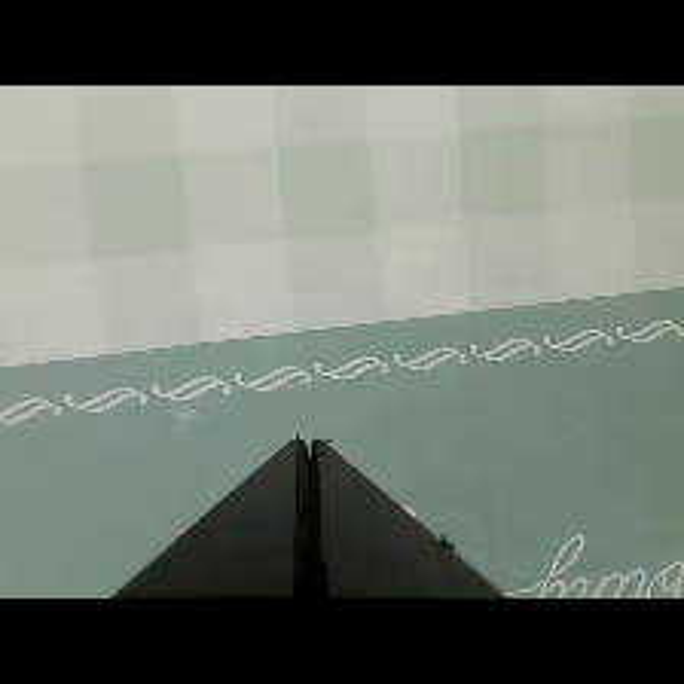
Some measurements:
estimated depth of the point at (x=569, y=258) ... 33.1 centimetres.
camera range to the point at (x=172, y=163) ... 29.8 centimetres.
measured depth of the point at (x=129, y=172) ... 29.6 centimetres.
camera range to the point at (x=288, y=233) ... 30.9 centimetres.
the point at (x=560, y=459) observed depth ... 34.1 centimetres.
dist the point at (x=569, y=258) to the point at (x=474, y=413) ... 8.2 centimetres.
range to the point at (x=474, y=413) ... 33.2 centimetres.
